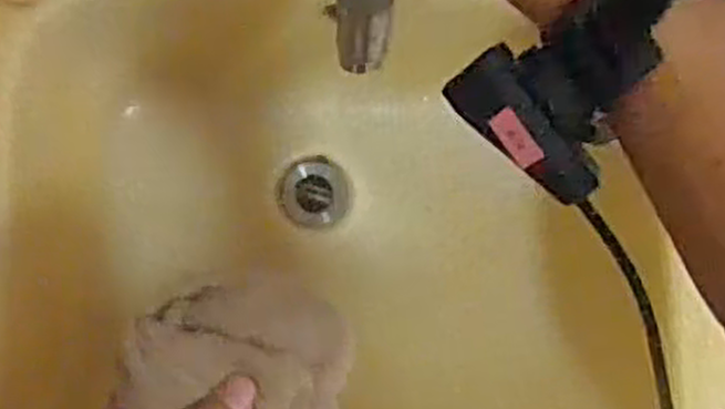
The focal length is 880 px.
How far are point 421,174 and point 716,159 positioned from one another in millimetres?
498

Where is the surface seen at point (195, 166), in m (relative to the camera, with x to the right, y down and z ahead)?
(-0.149, -0.033, 0.778)

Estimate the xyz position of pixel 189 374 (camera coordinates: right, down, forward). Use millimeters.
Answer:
(-73, 72, 364)

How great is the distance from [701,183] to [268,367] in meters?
0.174

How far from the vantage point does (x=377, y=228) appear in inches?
32.06

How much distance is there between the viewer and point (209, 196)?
2.589 ft

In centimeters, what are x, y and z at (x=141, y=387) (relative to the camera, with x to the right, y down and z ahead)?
(-9.4, 7.7, 36.2)

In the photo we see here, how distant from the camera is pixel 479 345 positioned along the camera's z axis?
82.4 centimetres

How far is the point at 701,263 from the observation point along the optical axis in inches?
12.97

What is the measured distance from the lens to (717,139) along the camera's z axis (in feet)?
1.014

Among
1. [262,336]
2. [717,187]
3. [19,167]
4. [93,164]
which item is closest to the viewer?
[717,187]

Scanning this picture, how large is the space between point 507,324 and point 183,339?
1.635ft

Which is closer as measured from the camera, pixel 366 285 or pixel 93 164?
pixel 93 164

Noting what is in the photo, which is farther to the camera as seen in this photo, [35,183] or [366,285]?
[366,285]

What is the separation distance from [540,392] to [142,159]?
1.355ft

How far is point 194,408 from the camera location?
356 millimetres

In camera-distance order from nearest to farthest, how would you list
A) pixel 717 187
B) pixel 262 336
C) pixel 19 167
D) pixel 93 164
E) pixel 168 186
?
pixel 717 187 < pixel 262 336 < pixel 19 167 < pixel 93 164 < pixel 168 186

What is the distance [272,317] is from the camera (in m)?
0.393

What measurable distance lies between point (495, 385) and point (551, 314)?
3.32 inches

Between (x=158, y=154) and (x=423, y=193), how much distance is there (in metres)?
0.237

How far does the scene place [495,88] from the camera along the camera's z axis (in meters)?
0.365

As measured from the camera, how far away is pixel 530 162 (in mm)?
367
